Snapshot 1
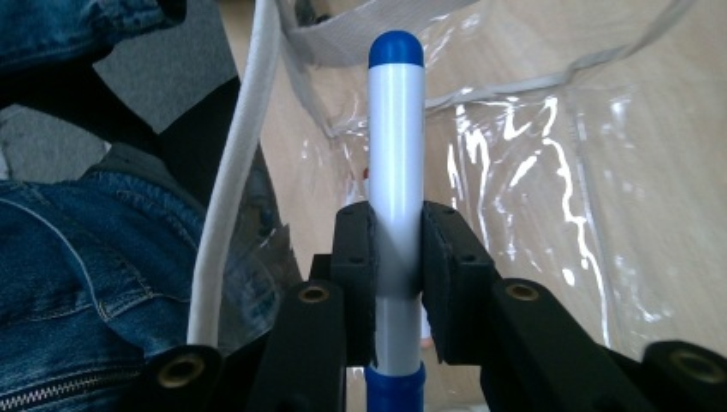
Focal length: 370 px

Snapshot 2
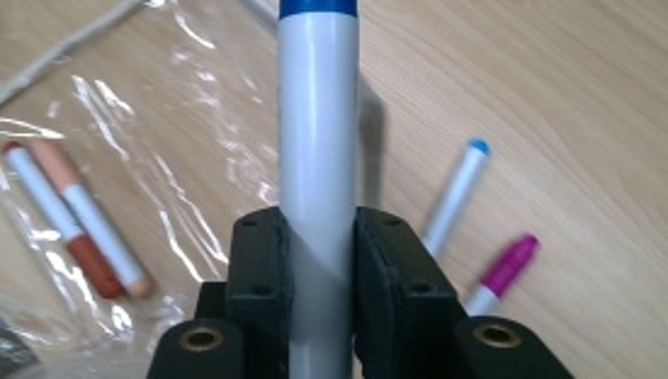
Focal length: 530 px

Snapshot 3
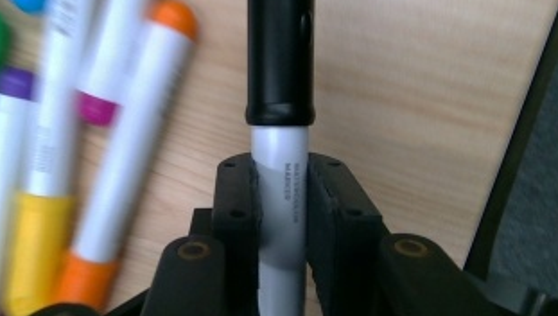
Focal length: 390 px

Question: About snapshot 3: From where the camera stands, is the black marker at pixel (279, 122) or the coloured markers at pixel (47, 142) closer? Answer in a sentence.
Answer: Checking the black marker at pixel (279, 122) against the coloured markers at pixel (47, 142), the one with less depth is the black marker.

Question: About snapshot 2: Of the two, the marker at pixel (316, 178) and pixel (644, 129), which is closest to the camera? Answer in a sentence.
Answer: Comparing the marker at pixel (316, 178) with pixel (644, 129), the nearer to the camera is the marker at pixel (316, 178).

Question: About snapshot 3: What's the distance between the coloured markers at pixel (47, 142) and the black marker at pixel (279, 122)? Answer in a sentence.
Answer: The distance of the coloured markers at pixel (47, 142) from the black marker at pixel (279, 122) is about 8.6 cm.

